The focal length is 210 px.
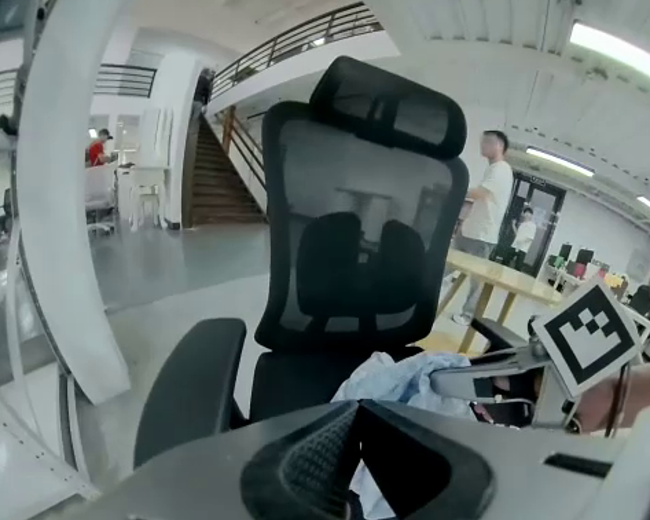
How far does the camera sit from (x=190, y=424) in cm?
12.9

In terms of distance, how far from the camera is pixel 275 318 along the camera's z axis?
1.435 ft

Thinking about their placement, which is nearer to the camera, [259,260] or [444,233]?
[444,233]

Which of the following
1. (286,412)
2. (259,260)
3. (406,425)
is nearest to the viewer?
(406,425)

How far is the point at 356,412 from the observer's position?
0.08 m

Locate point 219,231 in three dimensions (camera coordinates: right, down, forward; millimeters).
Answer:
(-1304, -370, 2499)

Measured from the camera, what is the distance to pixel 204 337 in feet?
0.78

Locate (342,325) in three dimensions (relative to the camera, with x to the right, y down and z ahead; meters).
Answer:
(0.041, 0.157, 0.478)

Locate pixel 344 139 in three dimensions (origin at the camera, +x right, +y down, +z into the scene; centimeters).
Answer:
(3.4, -25.3, 41.4)

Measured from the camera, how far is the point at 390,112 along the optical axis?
397 mm

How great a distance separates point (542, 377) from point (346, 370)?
385mm

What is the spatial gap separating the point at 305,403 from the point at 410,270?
0.38m

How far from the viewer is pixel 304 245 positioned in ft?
1.41

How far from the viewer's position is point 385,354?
1.508 ft

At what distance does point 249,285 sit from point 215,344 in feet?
3.49

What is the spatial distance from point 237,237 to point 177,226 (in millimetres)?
858

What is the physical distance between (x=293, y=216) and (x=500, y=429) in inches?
16.63

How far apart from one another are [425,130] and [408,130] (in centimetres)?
4.1

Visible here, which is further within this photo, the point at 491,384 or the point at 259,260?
the point at 259,260

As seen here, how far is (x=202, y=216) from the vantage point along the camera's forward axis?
271.0cm

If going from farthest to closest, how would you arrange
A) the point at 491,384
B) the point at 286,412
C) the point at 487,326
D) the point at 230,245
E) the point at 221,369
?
the point at 230,245 → the point at 487,326 → the point at 286,412 → the point at 221,369 → the point at 491,384

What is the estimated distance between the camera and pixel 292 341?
0.46 meters

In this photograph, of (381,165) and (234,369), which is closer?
(234,369)
